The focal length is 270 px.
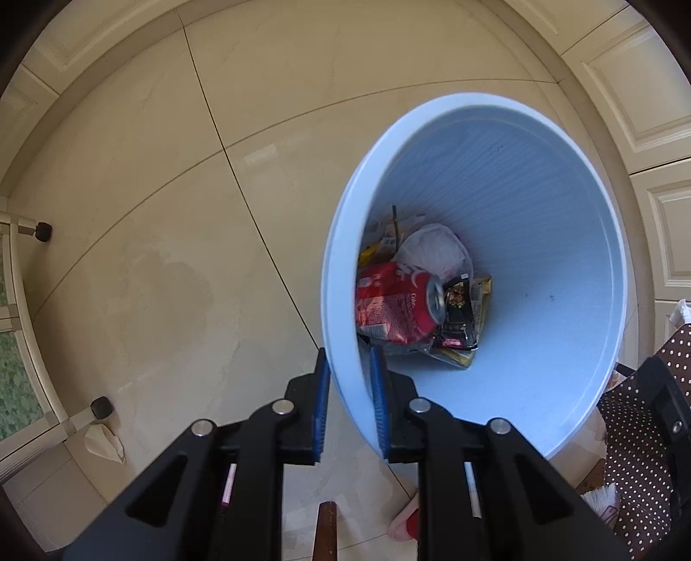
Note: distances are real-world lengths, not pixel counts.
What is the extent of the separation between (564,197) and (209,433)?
268 mm

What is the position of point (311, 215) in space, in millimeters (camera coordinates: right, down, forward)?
(-50, -101, 355)

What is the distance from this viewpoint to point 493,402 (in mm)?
203

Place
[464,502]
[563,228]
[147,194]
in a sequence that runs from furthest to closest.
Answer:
[147,194], [563,228], [464,502]

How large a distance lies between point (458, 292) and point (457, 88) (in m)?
0.419

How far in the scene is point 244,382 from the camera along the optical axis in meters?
0.348

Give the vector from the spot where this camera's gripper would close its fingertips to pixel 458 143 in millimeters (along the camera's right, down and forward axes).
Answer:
(75, -133, 19)

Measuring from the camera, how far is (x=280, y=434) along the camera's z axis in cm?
7.5

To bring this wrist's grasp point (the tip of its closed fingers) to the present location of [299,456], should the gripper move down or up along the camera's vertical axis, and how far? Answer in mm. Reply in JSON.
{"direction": "down", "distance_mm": 18}

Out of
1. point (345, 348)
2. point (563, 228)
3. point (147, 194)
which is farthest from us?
point (147, 194)

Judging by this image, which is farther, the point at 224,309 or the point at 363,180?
the point at 224,309

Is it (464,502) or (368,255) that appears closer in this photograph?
(464,502)

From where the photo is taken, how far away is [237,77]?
331mm

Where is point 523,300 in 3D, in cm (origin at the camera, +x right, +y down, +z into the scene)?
(19.8, 1.4, 25.3)

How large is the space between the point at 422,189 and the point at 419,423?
209 mm

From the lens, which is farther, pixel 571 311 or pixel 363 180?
pixel 571 311

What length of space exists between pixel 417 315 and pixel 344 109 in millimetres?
336

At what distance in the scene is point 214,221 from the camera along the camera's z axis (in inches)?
13.33

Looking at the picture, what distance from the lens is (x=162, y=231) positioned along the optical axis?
32.8 centimetres

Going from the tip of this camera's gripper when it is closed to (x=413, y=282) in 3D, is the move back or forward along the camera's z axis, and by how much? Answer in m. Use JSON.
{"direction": "forward", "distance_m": 0.133}

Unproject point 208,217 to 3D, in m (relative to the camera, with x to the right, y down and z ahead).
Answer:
(-0.201, -0.103, 0.337)

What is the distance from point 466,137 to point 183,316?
15.65 inches

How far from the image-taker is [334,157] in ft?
1.172

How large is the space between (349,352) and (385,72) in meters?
0.500

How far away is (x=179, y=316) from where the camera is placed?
1.097ft

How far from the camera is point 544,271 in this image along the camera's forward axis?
0.718ft

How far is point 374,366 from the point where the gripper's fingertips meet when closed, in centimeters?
2.7
